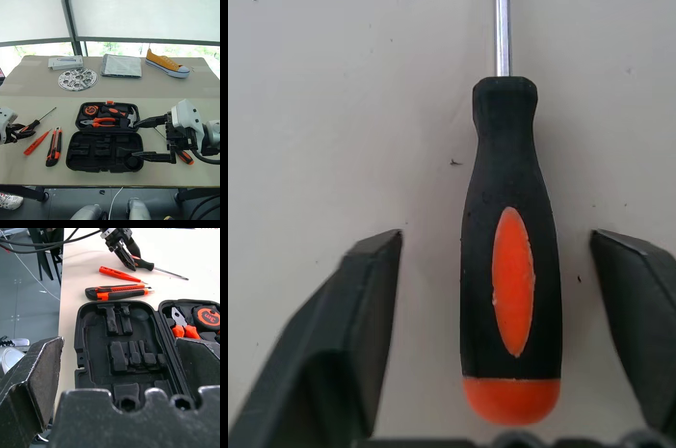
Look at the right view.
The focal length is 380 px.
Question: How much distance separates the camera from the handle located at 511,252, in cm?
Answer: 8.1 cm.

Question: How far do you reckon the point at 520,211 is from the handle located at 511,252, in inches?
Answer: 0.4 in.

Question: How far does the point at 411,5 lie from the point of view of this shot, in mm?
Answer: 120 mm.

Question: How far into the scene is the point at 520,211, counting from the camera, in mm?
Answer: 84 mm.

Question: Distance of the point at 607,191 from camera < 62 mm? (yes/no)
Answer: No.

